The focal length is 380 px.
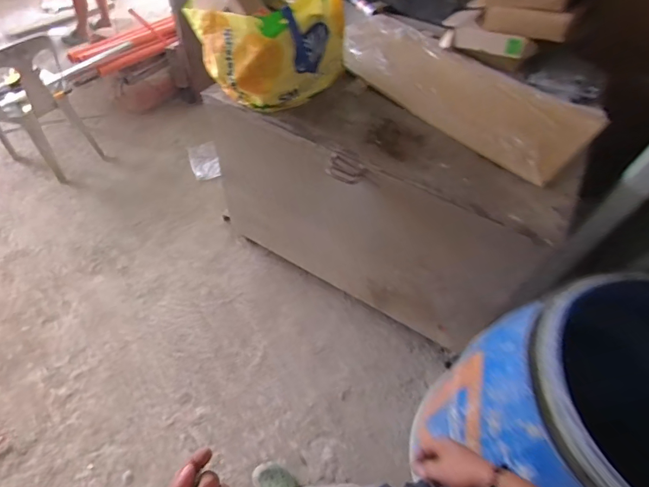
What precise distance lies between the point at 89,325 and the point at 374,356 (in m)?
1.244

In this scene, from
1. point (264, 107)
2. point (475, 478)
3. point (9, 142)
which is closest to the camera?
point (475, 478)

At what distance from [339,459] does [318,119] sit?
1.174 m

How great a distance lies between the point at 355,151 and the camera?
1.175 metres

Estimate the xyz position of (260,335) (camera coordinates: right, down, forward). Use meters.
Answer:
(-0.277, 0.396, 1.647)

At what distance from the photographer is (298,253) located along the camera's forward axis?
1749mm

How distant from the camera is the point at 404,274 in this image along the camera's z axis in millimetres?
1420

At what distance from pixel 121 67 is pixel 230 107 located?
5.018 ft

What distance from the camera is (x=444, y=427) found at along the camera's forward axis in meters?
0.918

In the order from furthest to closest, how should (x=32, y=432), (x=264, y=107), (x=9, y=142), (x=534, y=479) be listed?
(x=9, y=142)
(x=32, y=432)
(x=264, y=107)
(x=534, y=479)

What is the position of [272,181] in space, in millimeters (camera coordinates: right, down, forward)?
(-212, -254, 1536)

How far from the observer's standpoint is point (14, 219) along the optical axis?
74.39 inches

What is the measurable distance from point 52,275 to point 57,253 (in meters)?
0.127

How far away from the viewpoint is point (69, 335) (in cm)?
159.8

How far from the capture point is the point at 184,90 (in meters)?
2.376

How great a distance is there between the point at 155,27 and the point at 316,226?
176.5 centimetres

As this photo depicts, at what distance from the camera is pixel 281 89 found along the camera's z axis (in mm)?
1207

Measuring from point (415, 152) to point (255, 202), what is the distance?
760 mm

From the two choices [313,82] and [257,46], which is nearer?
[257,46]

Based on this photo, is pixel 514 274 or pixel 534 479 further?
pixel 514 274

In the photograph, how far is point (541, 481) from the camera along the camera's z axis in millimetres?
654

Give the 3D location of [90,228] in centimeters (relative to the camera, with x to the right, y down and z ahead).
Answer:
(-120.4, -7.9, 190.0)

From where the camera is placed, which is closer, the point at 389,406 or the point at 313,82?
the point at 313,82
